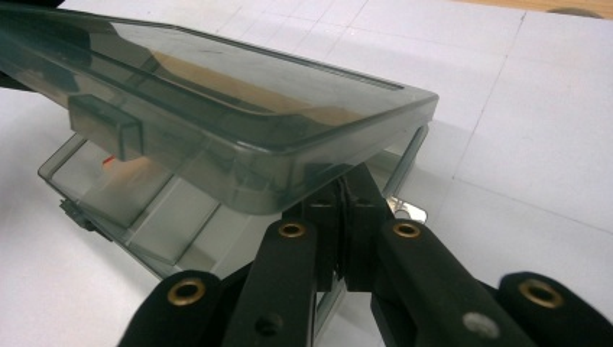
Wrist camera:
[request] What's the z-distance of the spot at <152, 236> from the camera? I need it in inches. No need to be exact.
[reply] That's 6 inches.
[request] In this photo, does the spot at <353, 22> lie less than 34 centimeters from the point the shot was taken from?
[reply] Yes
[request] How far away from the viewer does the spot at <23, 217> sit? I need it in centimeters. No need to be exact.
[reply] 23 centimeters.
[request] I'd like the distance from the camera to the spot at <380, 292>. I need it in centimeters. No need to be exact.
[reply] Roughly 7 centimeters.
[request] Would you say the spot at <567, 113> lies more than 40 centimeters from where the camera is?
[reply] No
